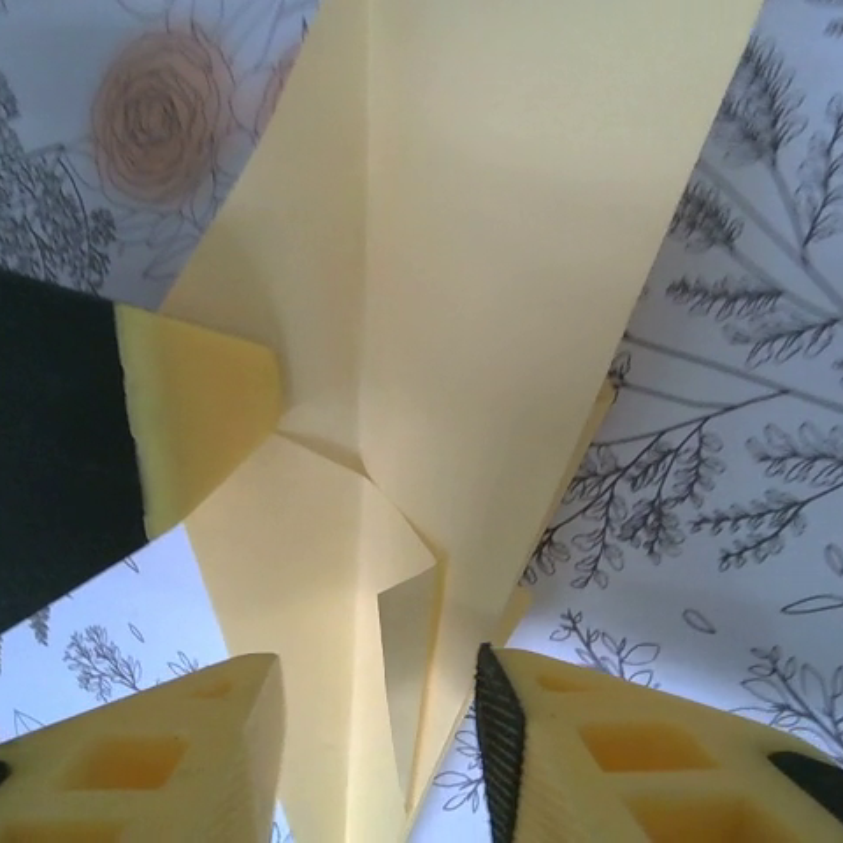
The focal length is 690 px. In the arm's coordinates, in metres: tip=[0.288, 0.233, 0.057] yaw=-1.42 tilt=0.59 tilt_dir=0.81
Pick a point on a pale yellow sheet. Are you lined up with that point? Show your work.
Pale yellow sheet: at (438, 229)
Spot straight below the gripper: (455, 617)
Gap right in the image ≈ -0.003 m
Gap up in the image ≈ 0.072 m
Image right, in the arm's axes = (cos(yaw), sin(yaw)) = (cos(-1.42), sin(-1.42)) = (0.150, -0.989)
Image up, in the arm's axes = (-sin(yaw), cos(yaw)) = (0.989, 0.150)
Move = gap right * image right + gap up * image up = -0.003 * (0.150, -0.989) + 0.072 * (0.989, 0.150) = (0.071, 0.014) m
Target = tip + move = (0.288, 0.233) + (0.071, 0.014) = (0.359, 0.247) m
Distance to move = sqrt(0.071^2 + 0.014^2) = 0.072 m
Lined up (within 0.02 m)? 0.072 >= 0.02, so no
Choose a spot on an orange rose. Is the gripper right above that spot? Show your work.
Orange rose: at (162, 106)
Spot straight below the gripper: (455, 617)
Gap right in the image ≈ -0.069 m
Gap up in the image ≈ 0.111 m
Image right, in the arm's axes = (cos(yaw), sin(yaw)) = (cos(-1.42), sin(-1.42)) = (0.150, -0.989)
Image up, in the arm's axes = (-sin(yaw), cos(yaw)) = (0.989, 0.150)
Move = gap right * image right + gap up * image up = -0.069 * (0.150, -0.989) + 0.111 * (0.989, 0.150) = (0.099, 0.085) m
Target = tip + move = (0.288, 0.233) + (0.099, 0.085) = (0.387, 0.318) m
Distance to move = sqrt(0.099^2 + 0.085^2) = 0.130 m
Lined up (within 0.02 m)? 0.130 >= 0.02, so no
